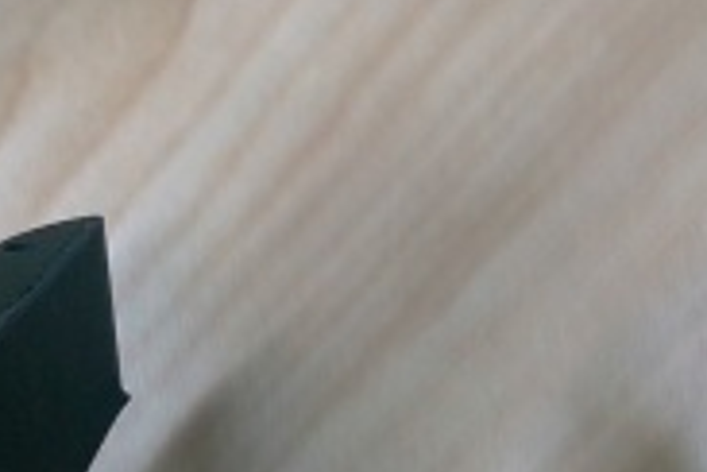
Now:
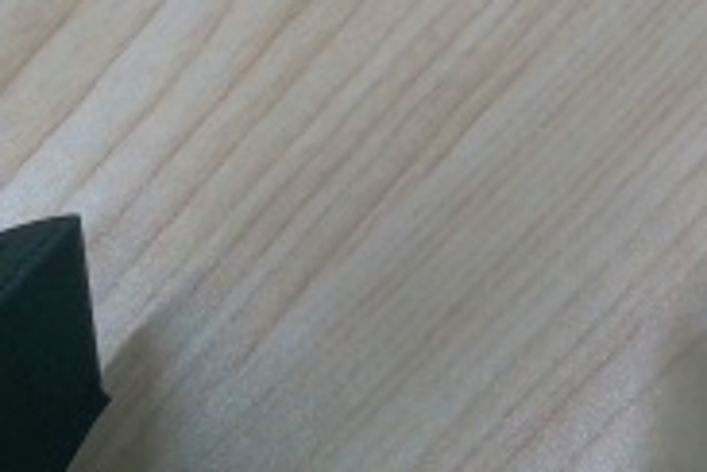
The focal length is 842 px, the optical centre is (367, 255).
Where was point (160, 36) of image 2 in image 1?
[187, 164]
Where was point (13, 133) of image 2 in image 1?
hidden
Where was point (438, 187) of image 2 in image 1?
[445, 326]
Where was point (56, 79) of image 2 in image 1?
[88, 204]
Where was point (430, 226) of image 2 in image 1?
[437, 365]
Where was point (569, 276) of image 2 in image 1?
[567, 421]
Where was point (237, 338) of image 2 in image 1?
out of view
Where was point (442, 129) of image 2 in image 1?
[451, 267]
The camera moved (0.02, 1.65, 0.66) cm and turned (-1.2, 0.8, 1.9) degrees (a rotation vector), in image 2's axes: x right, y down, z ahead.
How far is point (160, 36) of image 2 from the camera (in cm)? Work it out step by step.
Same point in image 1: (187, 164)
Lens distortion: small
Corrected for the turn = (187, 164) rotated by (1.2, -0.8, -1.9) degrees = (171, 152)
Parallax in y = 152 − 36 = 116 px
Pixels from centre = 152 − 255 = -103 px
Depth = (focal length × move down − pixels from centre × move ahead) ÷ parallax = (842 × 1.65 − (-103) × 0.66) ÷ 116 = (1389.3 − (-67.98)) ÷ 116 = 1457.28 ÷ 116 = 12.6 cm
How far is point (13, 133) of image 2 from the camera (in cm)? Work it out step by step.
Same point in image 1: hidden, so can't triangulate
Estimated depth ≈ 11.7 cm
